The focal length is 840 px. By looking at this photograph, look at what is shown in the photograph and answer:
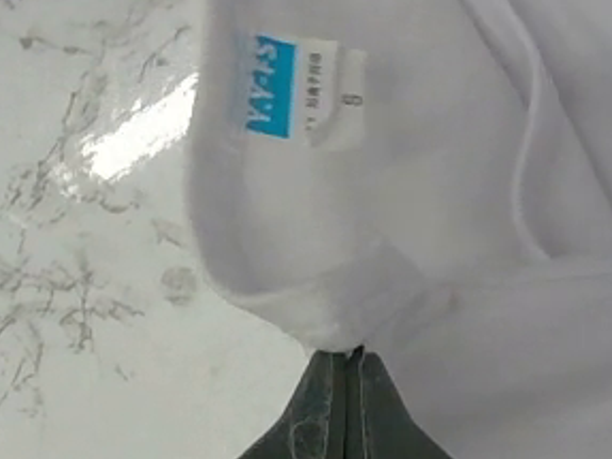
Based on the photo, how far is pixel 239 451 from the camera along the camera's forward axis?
0.910 ft

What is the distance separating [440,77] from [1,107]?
5.89 inches

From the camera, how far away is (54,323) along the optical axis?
290 millimetres

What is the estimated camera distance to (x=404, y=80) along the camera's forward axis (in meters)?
0.235

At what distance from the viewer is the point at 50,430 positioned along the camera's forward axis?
0.295m

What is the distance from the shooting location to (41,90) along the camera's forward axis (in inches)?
11.12

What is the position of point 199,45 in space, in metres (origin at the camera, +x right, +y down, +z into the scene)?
(-0.033, -0.057, 0.266)

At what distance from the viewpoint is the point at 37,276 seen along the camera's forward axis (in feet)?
0.952

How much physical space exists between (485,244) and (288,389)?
83 mm

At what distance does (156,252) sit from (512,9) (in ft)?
0.444

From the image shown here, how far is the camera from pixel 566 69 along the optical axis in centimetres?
22.8

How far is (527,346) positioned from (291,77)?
0.099 metres

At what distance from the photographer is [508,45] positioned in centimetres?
23.0

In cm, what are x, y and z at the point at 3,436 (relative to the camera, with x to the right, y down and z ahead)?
(-10.7, 7.4, 30.1)

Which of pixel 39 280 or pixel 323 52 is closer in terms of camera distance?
pixel 323 52

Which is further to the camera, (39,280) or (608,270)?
(39,280)

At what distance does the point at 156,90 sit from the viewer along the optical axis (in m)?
0.272

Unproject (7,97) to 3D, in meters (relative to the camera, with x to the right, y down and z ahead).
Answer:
(-0.099, -0.044, 0.286)
